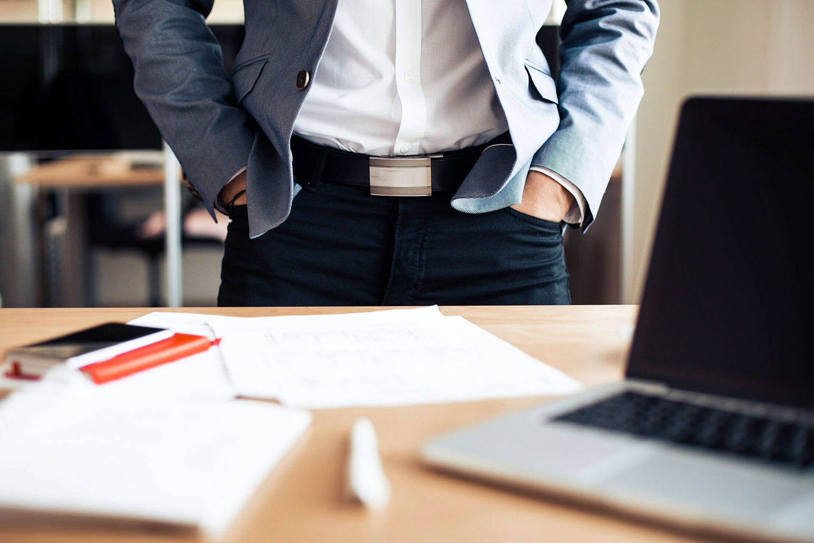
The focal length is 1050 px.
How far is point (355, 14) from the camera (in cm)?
123.9
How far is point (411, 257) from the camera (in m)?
1.24
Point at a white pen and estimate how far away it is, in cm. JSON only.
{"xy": [366, 466], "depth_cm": 65.7}
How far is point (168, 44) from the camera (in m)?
1.31
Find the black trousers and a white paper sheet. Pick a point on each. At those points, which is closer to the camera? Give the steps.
Black trousers: pixel (393, 256), depth ≈ 123.6 cm
White paper sheet: pixel (382, 363), depth ≈ 85.1 cm
Comparison: 85.1 < 123.6
Answer: white paper sheet
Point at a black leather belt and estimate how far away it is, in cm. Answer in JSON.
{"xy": [384, 169], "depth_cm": 123.1}
